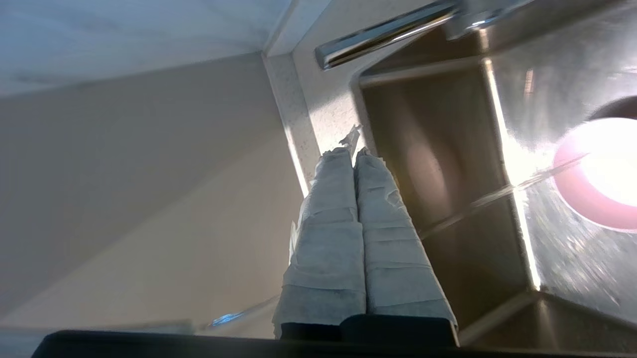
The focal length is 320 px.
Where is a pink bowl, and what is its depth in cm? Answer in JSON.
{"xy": [596, 174], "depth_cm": 35.9}
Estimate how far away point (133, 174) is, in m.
0.50
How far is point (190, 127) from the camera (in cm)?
52.5
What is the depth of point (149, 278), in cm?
51.5
